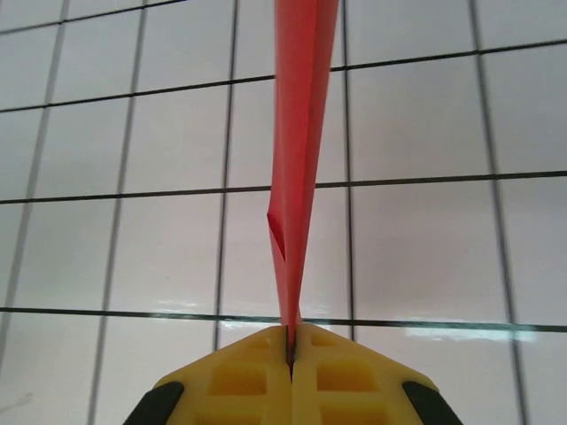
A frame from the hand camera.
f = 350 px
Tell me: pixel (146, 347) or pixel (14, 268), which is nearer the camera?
pixel (146, 347)
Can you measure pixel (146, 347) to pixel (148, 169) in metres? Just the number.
0.148
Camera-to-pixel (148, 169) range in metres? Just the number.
0.306
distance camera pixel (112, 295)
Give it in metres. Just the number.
0.287
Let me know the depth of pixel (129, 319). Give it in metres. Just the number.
0.279
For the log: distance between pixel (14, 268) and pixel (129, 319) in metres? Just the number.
0.132
